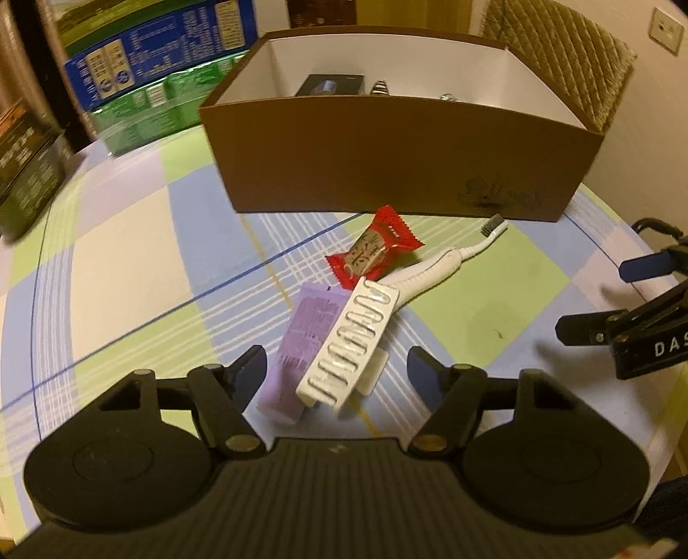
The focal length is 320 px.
I want the one farther from the camera, the spot at pixel <483, 34> or the white hair clip at <351, 344>. -> spot at pixel <483, 34>
Does the purple tube at <301, 340> appear deeper in the image than the brown box at <404, 159>? -> No.
How far is the white toothbrush at <447, 262> to the red snack packet at <374, 254>? I need it in cm. Digits only. -> 6.2
